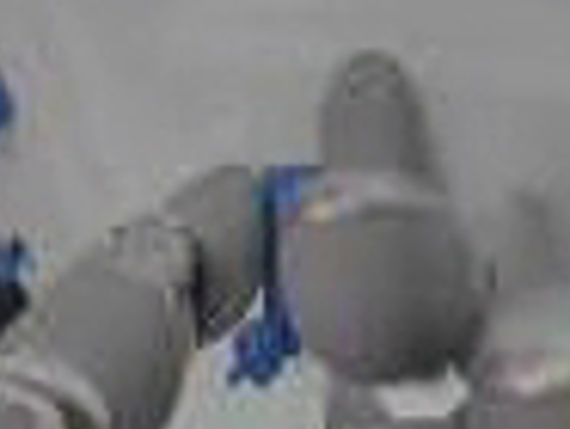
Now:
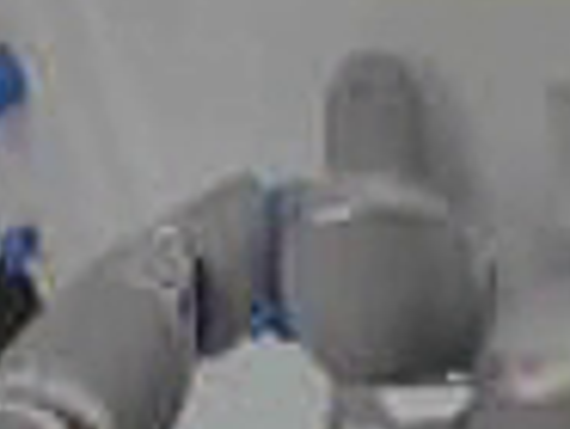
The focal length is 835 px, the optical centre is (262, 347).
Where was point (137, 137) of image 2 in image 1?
[122, 172]
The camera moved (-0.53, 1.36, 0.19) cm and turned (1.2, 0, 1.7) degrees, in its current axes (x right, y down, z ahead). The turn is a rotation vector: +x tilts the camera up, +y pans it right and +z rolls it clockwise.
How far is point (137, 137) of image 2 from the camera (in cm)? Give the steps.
Match in image 1: (122, 172)
Lens distortion: too large to triangulate
Depth by eye ≈ 23.1 cm
